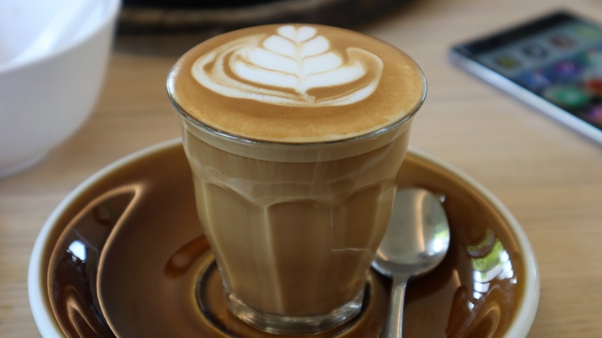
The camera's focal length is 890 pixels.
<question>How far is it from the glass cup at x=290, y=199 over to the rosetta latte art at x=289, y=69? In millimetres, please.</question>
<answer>44 mm</answer>
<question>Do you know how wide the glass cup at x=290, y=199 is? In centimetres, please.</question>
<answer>6.8 cm</answer>
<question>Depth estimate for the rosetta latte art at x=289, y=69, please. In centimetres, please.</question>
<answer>29.8 cm</answer>
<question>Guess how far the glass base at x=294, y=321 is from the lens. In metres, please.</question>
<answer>0.327 m</answer>
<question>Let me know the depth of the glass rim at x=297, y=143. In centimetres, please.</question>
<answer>26.2 cm</answer>
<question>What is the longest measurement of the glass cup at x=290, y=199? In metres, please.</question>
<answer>0.104 m</answer>
